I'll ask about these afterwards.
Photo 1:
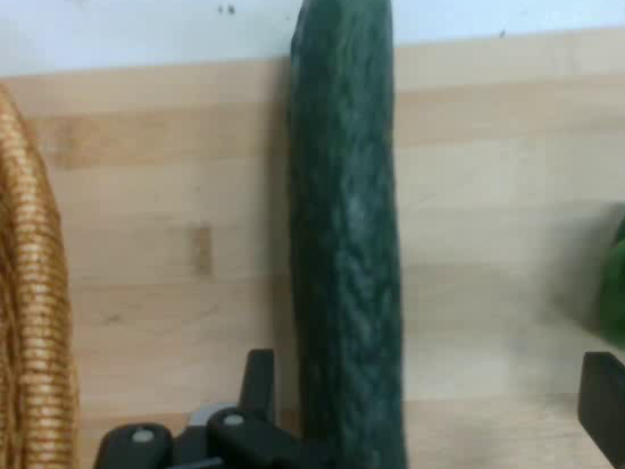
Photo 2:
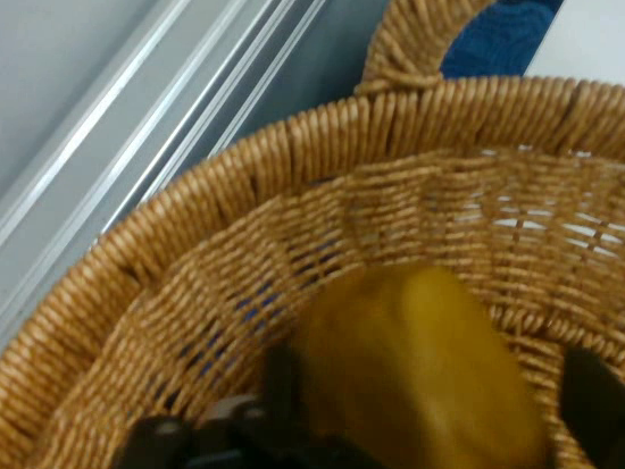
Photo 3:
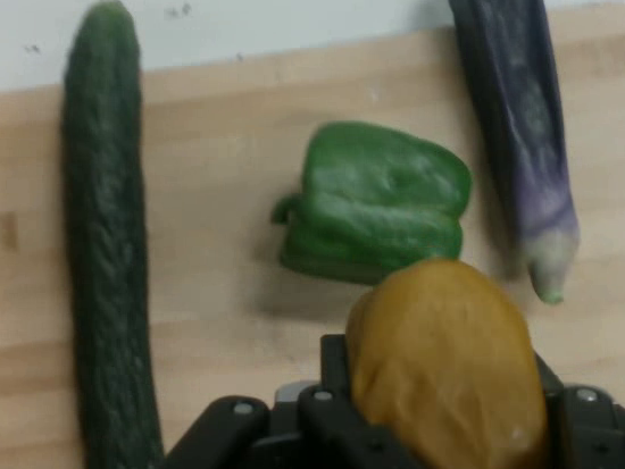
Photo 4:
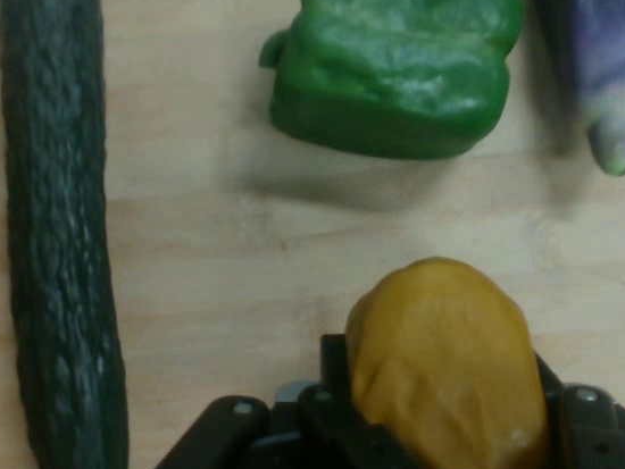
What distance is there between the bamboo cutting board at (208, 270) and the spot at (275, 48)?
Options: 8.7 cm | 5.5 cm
8.7 cm
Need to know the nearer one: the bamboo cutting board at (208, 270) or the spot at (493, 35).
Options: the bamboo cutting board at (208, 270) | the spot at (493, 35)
the spot at (493, 35)
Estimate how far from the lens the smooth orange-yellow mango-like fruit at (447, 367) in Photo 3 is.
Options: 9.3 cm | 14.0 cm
14.0 cm
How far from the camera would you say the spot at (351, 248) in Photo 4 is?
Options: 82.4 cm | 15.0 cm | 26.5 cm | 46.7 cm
26.5 cm
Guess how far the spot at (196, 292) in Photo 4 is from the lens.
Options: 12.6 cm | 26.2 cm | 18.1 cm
26.2 cm
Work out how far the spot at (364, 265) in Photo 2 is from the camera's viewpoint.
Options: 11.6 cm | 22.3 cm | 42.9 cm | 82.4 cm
22.3 cm
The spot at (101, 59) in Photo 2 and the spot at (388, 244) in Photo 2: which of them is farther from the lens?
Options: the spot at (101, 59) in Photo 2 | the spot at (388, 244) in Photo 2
the spot at (101, 59) in Photo 2
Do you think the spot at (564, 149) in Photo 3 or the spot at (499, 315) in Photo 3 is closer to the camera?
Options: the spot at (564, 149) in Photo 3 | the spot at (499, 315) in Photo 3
the spot at (499, 315) in Photo 3
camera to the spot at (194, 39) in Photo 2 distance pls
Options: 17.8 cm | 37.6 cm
37.6 cm
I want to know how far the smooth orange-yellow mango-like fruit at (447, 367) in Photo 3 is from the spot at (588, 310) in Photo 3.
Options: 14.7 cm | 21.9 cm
21.9 cm
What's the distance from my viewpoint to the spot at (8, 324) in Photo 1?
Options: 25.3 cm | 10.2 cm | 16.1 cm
25.3 cm
